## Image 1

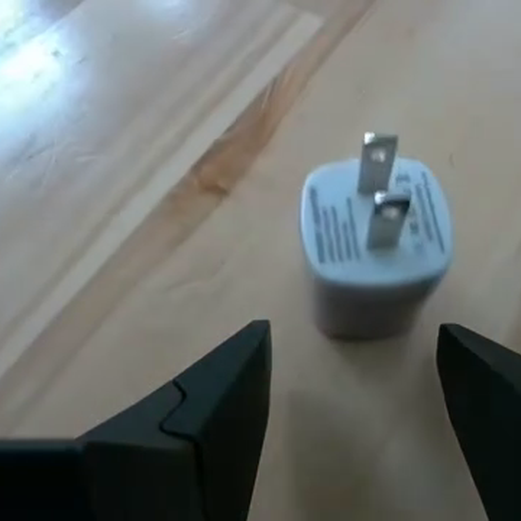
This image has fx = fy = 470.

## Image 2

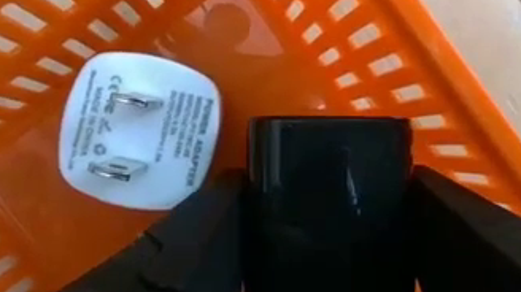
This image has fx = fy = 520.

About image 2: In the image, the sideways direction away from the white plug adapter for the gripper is right.
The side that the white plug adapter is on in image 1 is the right.
